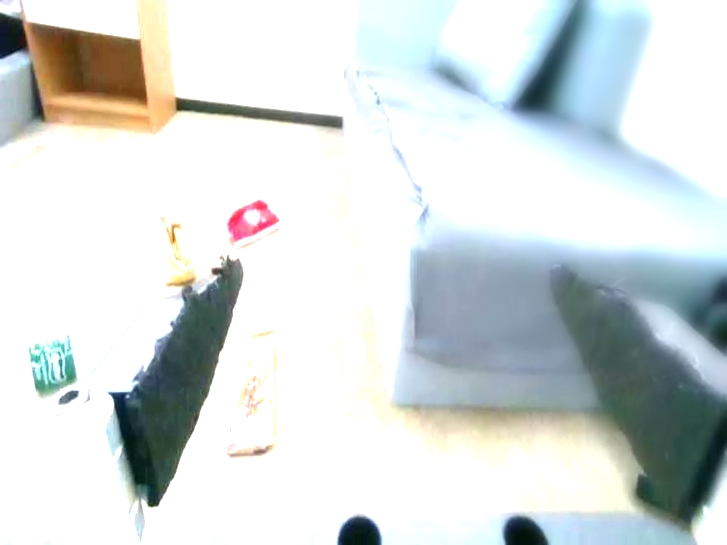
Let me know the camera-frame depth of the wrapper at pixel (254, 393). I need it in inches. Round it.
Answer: That's 26 inches.
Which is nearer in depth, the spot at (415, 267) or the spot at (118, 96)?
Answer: The spot at (415, 267) is nearer.
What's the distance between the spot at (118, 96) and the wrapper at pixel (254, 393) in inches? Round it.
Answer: Around 58 inches, point to point.
